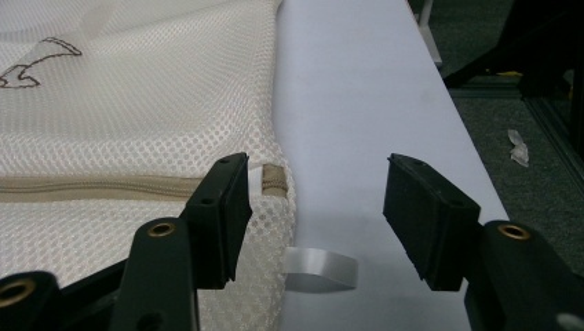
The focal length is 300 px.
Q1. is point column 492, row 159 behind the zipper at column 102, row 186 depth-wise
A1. yep

